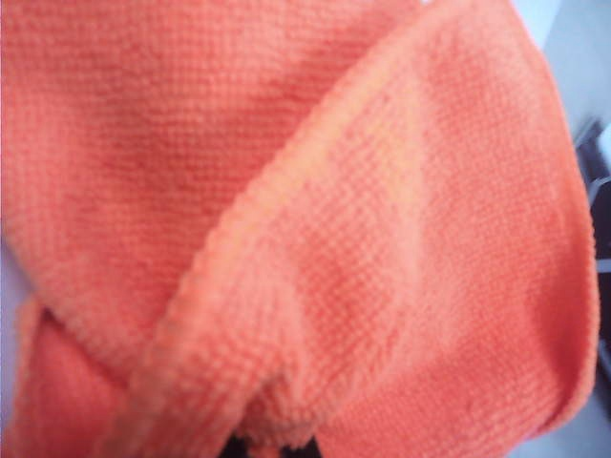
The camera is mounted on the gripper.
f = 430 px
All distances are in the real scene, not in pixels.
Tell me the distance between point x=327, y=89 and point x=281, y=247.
approx 0.028 m

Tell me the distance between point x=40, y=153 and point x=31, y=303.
approx 0.026 m

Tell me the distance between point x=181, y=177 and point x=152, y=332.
approx 0.025 m

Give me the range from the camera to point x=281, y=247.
The depth is 0.069 m.

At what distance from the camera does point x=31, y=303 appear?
0.074 m, roughly.

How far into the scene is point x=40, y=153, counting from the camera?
Roughly 0.070 m.

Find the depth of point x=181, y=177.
About 0.071 m from the camera.

